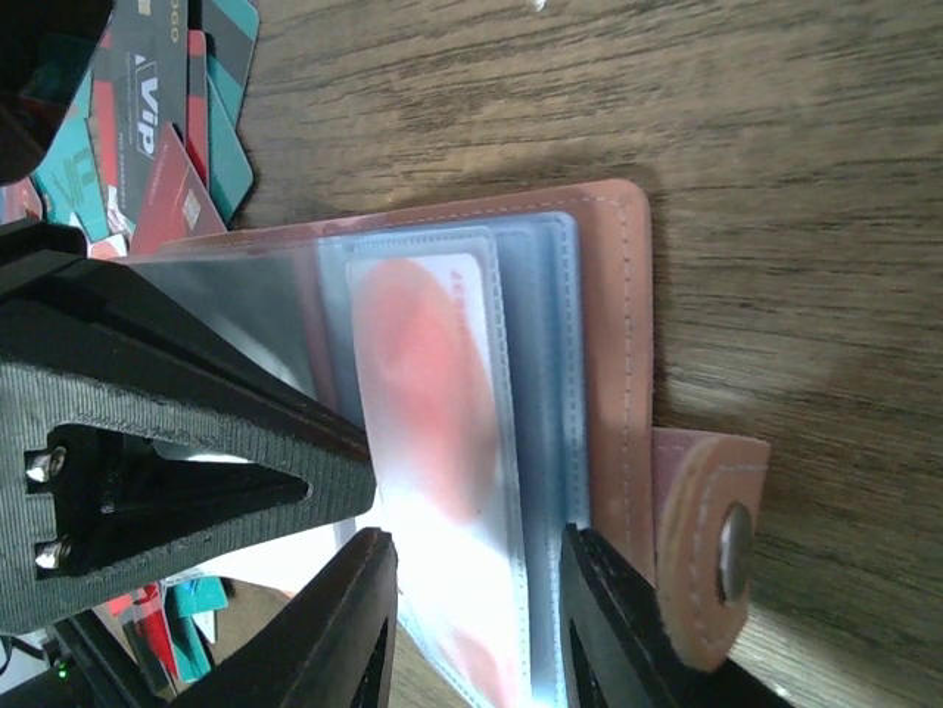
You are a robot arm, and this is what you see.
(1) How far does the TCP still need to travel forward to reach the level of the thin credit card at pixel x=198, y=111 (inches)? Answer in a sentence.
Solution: Along where the gripper points, the separation between its tips and the thin credit card at pixel x=198, y=111 is 4.3 inches.
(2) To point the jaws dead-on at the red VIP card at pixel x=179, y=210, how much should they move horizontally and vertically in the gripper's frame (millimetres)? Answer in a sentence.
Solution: To line the gripper up with the red VIP card at pixel x=179, y=210 in its own frame, it should move 96 millimetres left and 36 millimetres up.
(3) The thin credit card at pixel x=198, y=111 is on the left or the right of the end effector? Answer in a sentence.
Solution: The thin credit card at pixel x=198, y=111 lies to the gripper's left.
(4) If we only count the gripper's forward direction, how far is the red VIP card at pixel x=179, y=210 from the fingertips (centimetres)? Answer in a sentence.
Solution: Along the gripper's pointing direction, the red VIP card at pixel x=179, y=210 lies ahead of the fingertips by 11.2 centimetres.
